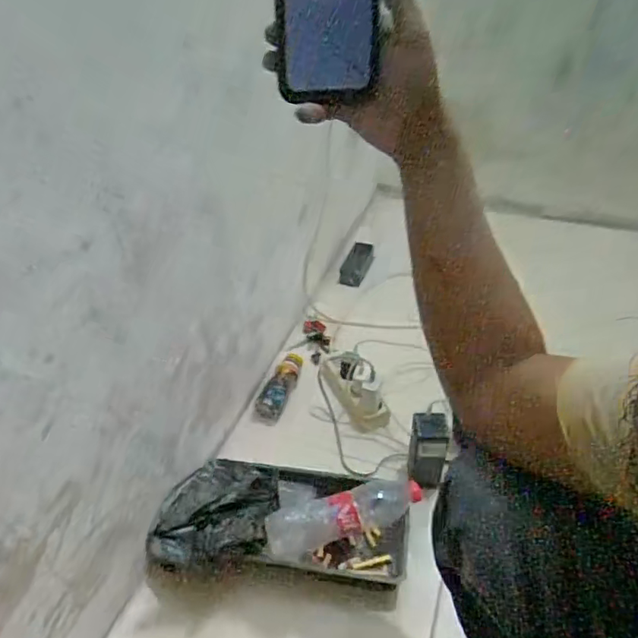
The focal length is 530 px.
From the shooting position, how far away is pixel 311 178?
1.132 metres

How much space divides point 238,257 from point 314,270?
248 mm

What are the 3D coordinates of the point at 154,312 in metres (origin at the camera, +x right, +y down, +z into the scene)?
(-0.221, -0.009, 0.710)

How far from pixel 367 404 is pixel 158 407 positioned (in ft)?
1.407

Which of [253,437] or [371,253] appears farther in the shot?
[371,253]

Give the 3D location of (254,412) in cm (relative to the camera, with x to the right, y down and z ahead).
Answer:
(-11.9, 17.2, 97.8)

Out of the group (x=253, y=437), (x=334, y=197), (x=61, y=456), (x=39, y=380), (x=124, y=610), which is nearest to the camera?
(x=39, y=380)

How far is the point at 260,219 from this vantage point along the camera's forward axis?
1197 mm

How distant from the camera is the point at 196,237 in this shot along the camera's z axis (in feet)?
3.849

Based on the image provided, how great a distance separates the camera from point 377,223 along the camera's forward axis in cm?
138.9

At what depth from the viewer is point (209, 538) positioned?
74.7 cm

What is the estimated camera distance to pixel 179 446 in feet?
2.575

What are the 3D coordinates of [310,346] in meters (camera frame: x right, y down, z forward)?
(-0.019, 0.060, 1.152)

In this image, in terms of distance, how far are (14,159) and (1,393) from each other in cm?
20.5

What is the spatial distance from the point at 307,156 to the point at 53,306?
66.9 cm

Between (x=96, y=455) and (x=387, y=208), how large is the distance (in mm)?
987

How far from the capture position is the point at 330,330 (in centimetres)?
123.9

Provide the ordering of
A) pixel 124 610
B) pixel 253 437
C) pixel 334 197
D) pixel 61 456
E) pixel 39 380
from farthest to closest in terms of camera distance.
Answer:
pixel 334 197 → pixel 253 437 → pixel 124 610 → pixel 61 456 → pixel 39 380

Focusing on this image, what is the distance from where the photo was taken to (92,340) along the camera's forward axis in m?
0.582

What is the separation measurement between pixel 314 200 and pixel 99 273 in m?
0.707

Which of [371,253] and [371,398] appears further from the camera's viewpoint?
[371,253]

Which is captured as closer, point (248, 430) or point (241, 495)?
point (241, 495)

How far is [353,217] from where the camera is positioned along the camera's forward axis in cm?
136.8
